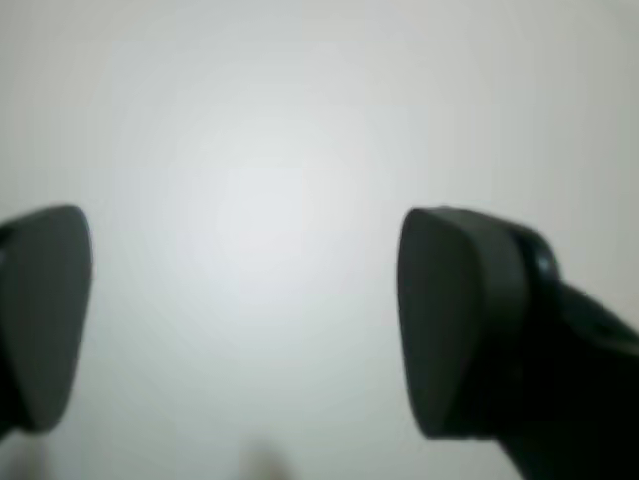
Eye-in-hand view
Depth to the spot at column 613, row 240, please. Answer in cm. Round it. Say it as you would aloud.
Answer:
twenty-four centimetres
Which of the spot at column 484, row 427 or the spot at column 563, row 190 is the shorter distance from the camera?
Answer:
the spot at column 484, row 427
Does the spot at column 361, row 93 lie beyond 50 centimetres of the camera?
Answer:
no
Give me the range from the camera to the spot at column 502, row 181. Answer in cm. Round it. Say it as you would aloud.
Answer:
twenty-five centimetres
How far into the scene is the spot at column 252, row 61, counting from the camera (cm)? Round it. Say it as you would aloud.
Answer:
twenty-five centimetres
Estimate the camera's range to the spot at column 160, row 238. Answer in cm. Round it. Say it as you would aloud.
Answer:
twenty centimetres
